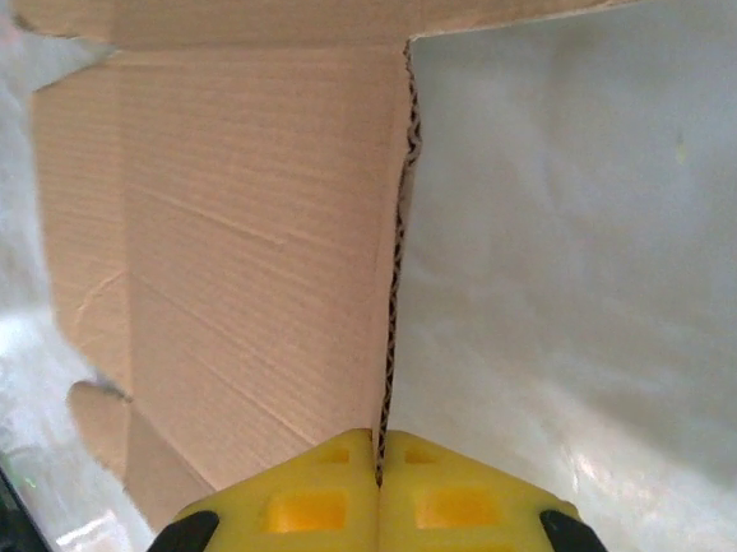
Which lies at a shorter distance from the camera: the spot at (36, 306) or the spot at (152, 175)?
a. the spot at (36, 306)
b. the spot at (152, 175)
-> b
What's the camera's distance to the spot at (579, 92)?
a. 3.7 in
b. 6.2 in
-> a
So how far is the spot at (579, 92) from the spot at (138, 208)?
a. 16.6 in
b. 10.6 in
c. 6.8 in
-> c
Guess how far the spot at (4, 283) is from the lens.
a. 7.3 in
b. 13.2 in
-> b
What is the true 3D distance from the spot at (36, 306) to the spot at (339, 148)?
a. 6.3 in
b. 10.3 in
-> b
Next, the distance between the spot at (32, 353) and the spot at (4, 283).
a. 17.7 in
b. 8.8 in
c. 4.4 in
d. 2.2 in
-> d
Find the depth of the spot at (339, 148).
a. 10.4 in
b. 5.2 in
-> b
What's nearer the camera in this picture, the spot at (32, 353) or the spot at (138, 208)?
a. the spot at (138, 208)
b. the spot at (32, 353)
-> a
